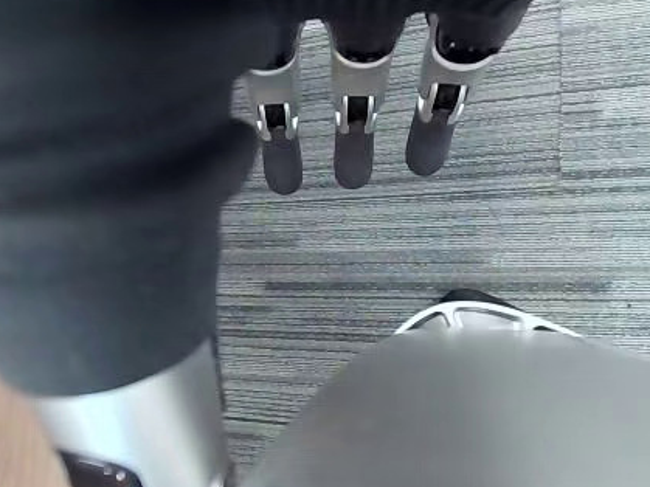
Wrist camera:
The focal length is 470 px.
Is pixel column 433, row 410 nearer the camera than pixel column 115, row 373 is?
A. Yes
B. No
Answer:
B
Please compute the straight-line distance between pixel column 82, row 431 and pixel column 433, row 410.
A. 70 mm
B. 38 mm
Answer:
A
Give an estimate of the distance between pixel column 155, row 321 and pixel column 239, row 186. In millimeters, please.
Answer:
22 mm
